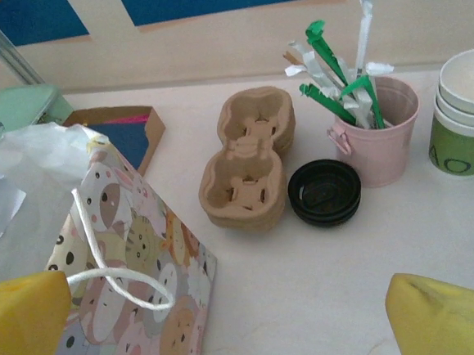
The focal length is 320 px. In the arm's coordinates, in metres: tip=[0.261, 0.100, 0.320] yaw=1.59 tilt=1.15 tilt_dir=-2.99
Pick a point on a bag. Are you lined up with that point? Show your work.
Bag: pixel (25, 177)
Spot straight below the gripper: below the image
Error right in the image ≈ -0.219 m
Error up in the image ≈ 0.147 m
Image right, in the arm's axes = (cos(yaw), sin(yaw)) = (cos(1.59), sin(1.59)) = (-0.019, 1.000)
Image up, in the arm's axes = (-sin(yaw), cos(yaw)) = (-1.000, -0.019)
Move = error right × image right + error up × image up = -0.219 × (-0.019, 1.000) + 0.147 × (-1.000, -0.019) = (-0.143, -0.222) m
Target = tip + move = (0.261, 0.100) + (-0.143, -0.222) = (0.118, -0.122) m
Length of the move = √((-0.143)² + (-0.222)²) = 0.264 m
Lined up (within 0.02 m)? 0.264 ≥ 0.02, so no
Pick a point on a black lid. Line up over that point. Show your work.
Black lid: pixel (326, 186)
Spot straight below the gripper: below the image
Error right in the image ≈ 0.056 m
Error up in the image ≈ 0.221 m
Image right, in the arm's axes = (cos(yaw), sin(yaw)) = (cos(1.59), sin(1.59)) = (-0.019, 1.000)
Image up, in the arm's axes = (-sin(yaw), cos(yaw)) = (-1.000, -0.019)
Move = error right × image right + error up × image up = 0.056 × (-0.019, 1.000) + 0.221 × (-1.000, -0.019) = (-0.222, 0.052) m
Target = tip + move = (0.261, 0.100) + (-0.222, 0.052) = (0.039, 0.152) m
Length of the move = √((-0.222)² + 0.052²) = 0.228 m
Lined up to begin with (within 0.02 m)? 0.228 ≥ 0.02, so no
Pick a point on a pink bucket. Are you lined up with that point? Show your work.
Pink bucket: pixel (376, 153)
Spot straight below the gripper: below the image
Error right in the image ≈ 0.117 m
Error up in the image ≈ 0.224 m
Image right, in the arm's axes = (cos(yaw), sin(yaw)) = (cos(1.59), sin(1.59)) = (-0.019, 1.000)
Image up, in the arm's axes = (-sin(yaw), cos(yaw)) = (-1.000, -0.019)
Move = error right × image right + error up × image up = 0.117 × (-0.019, 1.000) + 0.224 × (-1.000, -0.019) = (-0.226, 0.113) m
Target = tip + move = (0.261, 0.100) + (-0.226, 0.113) = (0.035, 0.213) m
Length of the move = √((-0.226)² + 0.113²) = 0.253 m
Lined up (within 0.02 m)? 0.253 ≥ 0.02, so no
